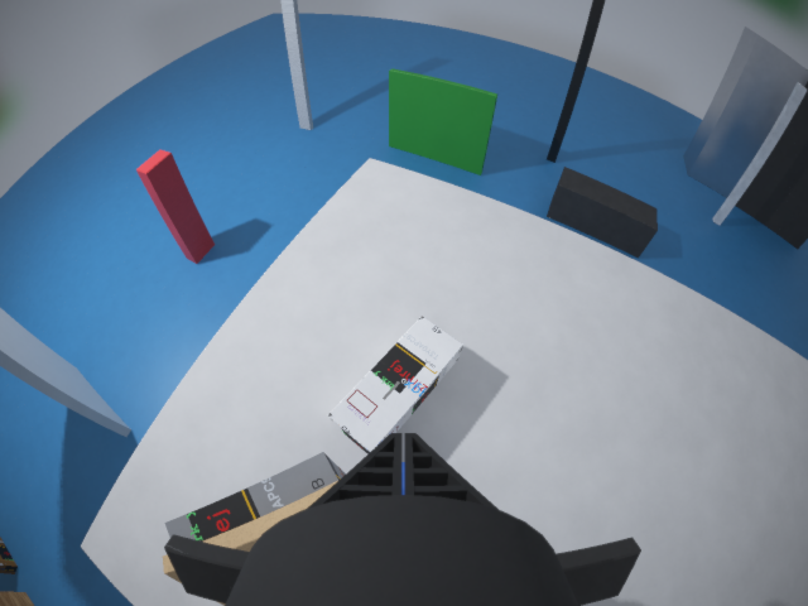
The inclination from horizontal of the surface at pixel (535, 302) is 0 deg.
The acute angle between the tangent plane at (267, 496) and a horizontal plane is 0 deg.
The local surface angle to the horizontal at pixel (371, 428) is 0 deg.
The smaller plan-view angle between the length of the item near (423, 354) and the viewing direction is 37 deg.
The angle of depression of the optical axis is 57 deg.
